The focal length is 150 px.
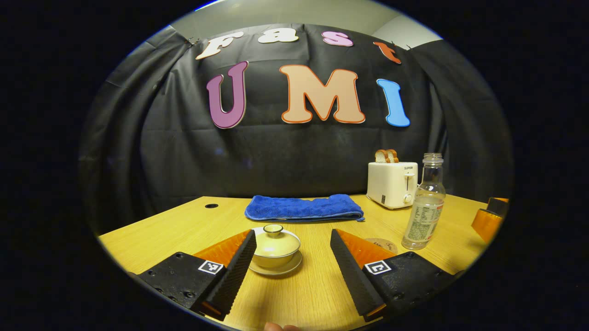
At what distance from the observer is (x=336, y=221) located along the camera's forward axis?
35.0cm

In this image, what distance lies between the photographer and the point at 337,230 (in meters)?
0.14

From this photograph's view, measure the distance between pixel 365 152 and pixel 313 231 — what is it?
1.376 feet

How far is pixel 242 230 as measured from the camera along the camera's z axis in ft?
1.02

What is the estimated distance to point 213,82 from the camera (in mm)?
498

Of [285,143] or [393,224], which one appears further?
[285,143]

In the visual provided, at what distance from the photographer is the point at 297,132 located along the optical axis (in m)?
0.55

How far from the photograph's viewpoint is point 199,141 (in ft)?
1.84

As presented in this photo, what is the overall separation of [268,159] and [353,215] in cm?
38.7

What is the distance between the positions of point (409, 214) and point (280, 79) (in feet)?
2.40

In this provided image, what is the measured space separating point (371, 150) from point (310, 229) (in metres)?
0.44

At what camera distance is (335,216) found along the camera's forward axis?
0.35 meters

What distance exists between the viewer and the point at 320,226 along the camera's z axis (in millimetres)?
330

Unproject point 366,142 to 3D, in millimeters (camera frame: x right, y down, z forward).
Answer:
(295, -117, 545)

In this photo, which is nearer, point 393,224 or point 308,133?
point 393,224

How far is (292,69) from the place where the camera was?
495 mm

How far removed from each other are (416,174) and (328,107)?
0.42 meters

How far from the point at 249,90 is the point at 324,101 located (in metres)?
0.32

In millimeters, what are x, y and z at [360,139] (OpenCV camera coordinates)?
(267, -129, 545)

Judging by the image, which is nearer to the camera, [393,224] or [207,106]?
[393,224]

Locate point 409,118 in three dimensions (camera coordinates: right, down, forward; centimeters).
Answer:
(54.8, -26.5, 50.3)
